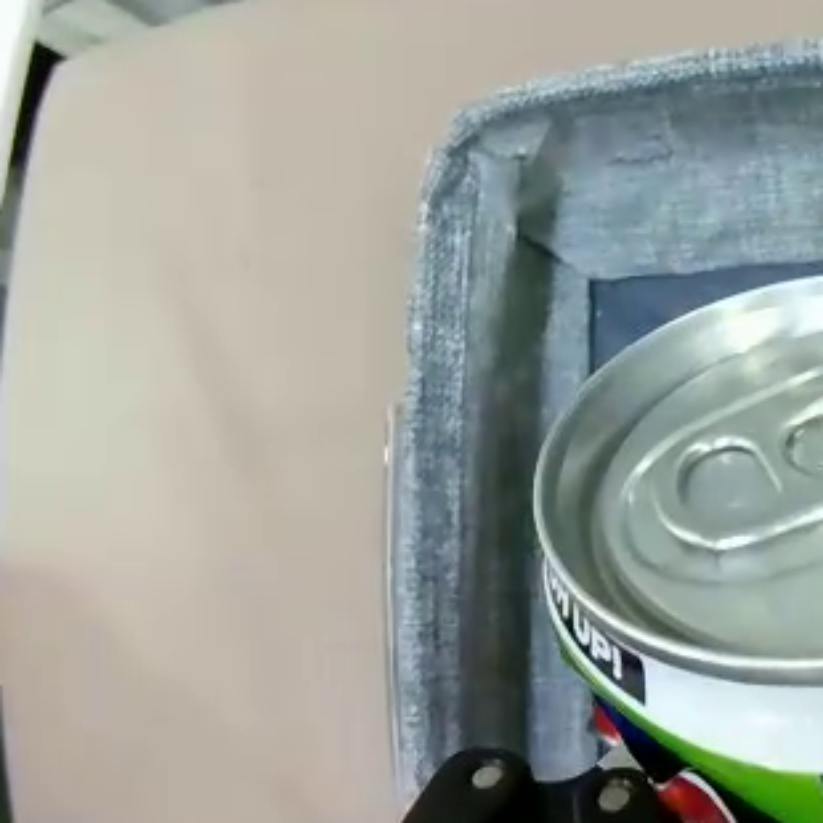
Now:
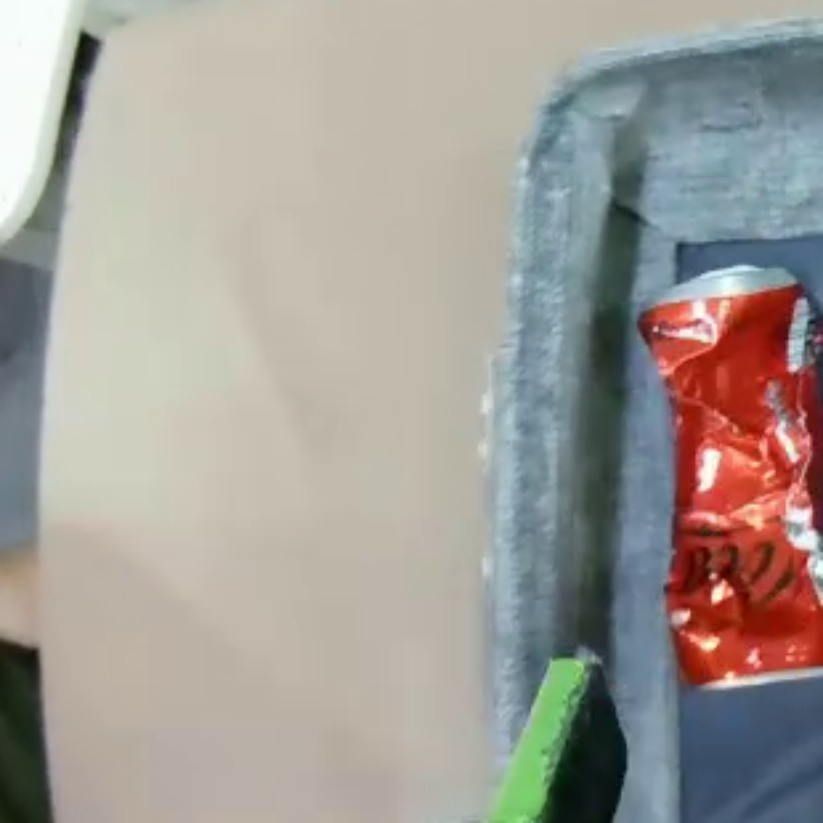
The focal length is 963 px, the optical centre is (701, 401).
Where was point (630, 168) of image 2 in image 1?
[543, 205]
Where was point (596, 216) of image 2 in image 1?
[501, 257]
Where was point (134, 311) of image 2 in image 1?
[77, 348]
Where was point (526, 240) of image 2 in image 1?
[427, 286]
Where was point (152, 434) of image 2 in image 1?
[97, 469]
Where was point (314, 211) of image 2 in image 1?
[245, 248]
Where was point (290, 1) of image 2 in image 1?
[222, 36]
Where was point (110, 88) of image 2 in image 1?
[53, 125]
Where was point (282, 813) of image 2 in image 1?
out of view
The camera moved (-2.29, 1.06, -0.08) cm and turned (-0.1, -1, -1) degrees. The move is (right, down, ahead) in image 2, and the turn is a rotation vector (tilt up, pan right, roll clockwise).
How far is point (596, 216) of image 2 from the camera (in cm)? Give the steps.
Match in image 1: (501, 257)
Lens distortion: small
With the camera's turn undone = (501, 257) rotated by (0.1, 1, 1) degrees = (521, 252)
Shift in x = 521 − 596 = -75 px
Pixels from centre = 521 − 701 = -180 px
Depth = (focal length × move right − pixels from centre × move ahead) / shift = (963 × (-2.29) − (-180) × (-0.08)) / (-75) = (-2205.27 − 14.4) / (-75) = -2219.67 / (-75) = 29.6 cm
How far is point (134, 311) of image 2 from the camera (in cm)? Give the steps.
Match in image 1: (77, 348)
Lens distortion: too large to triangulate
Depth ≈ 39.3 cm
